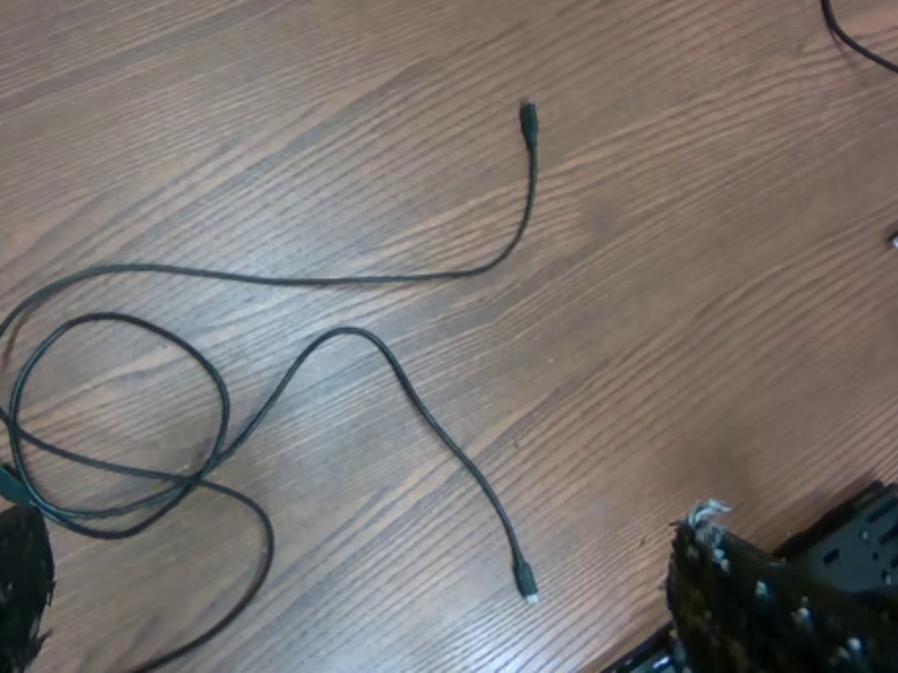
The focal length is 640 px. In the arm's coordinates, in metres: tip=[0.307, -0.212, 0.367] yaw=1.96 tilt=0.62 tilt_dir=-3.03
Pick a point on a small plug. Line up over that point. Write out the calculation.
Small plug: pixel (526, 581)
Where the gripper would land: (265, 438)
Error right in the picture: about 0.198 m
Error up in the picture: about -0.106 m
Picture right, in the arm's axes = (cos(yaw), sin(yaw)) = (cos(1.96), sin(1.96)) = (-0.379, 0.925)
Picture up, in the arm's axes = (-sin(yaw), cos(yaw)) = (-0.925, -0.379)
Move = error right * picture right + error up * picture up = 0.198 * (-0.379, 0.925) + (-0.106) * (-0.925, -0.379) = (0.023, 0.223) m
Goal = tip + move = (0.307, -0.212) + (0.023, 0.223) = (0.330, 0.011) m
Length of the move = sqrt(0.023^2 + 0.223^2) = 0.224 m
Lined up before the move (within 0.02 m)? 0.224 >= 0.02, so no
